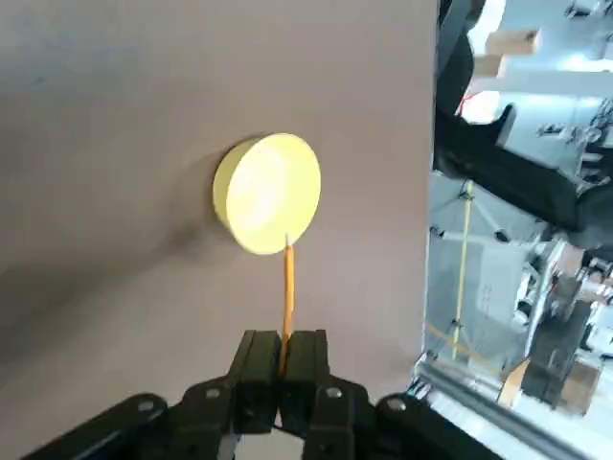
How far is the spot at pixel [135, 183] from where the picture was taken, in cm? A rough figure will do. 31 centimeters.
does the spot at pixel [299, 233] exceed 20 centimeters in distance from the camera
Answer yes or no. yes
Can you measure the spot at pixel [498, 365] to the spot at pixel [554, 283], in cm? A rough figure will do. About 129 centimeters.
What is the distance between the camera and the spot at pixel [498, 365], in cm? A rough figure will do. Approximately 323 centimeters.
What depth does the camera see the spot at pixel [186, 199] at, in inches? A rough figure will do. The spot at pixel [186, 199] sits about 14 inches away.
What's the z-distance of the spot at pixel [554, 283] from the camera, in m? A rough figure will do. Looks like 2.27 meters.
